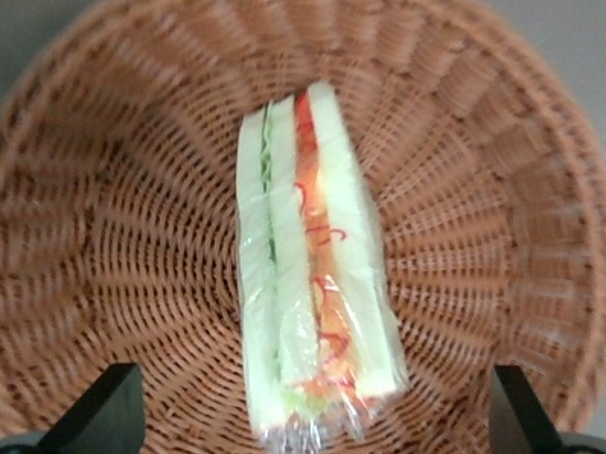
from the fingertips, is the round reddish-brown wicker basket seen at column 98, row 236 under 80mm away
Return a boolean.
false
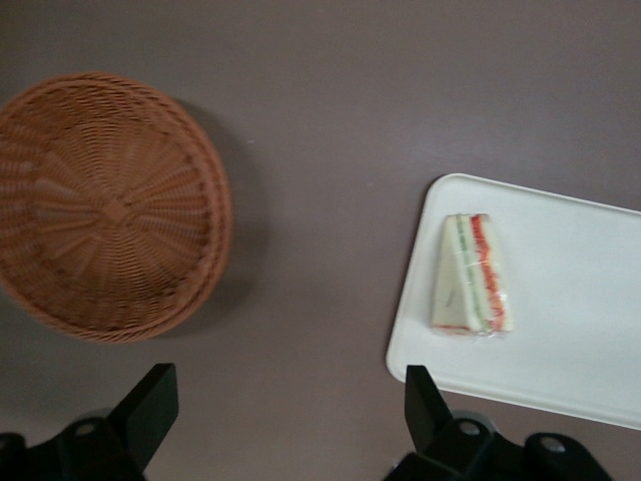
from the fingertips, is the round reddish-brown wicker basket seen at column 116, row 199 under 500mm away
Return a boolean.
true
